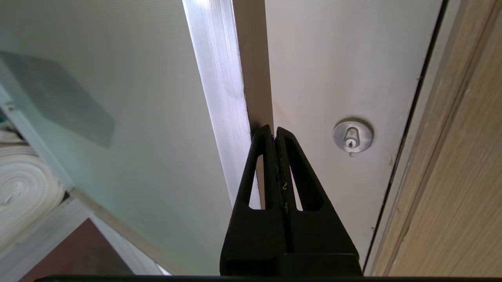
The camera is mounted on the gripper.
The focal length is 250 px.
> Would a ruler show the silver lock at 353,131 as wider than 100 mm? Write 1 for yes and 0 for no.
0
